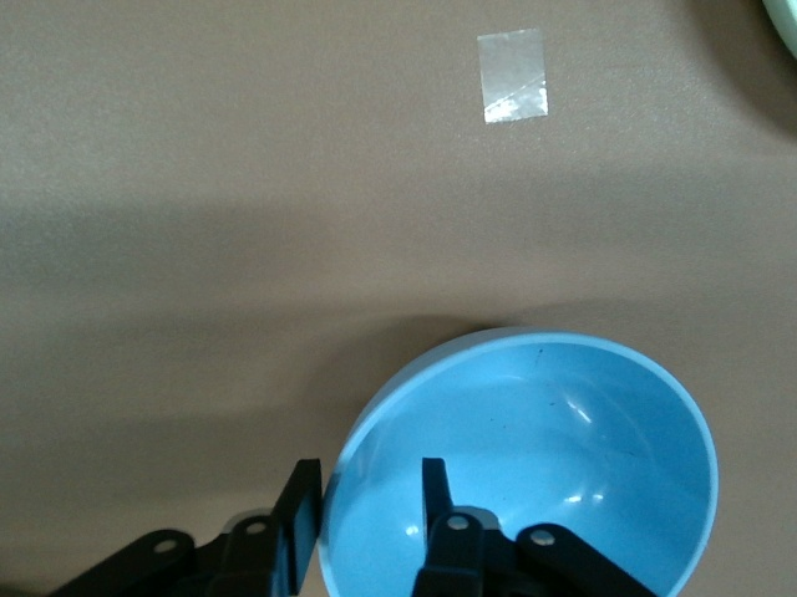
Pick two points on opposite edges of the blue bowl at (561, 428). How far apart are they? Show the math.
Real span ≈ 12.3 cm
Edges: (337, 463), (716, 461)
Apparent span = sqrt((716 - 337)^2 + (463 - 461)^2) = 379 px
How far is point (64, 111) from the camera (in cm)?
16.0
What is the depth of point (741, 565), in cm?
24.5
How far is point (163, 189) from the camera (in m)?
0.169
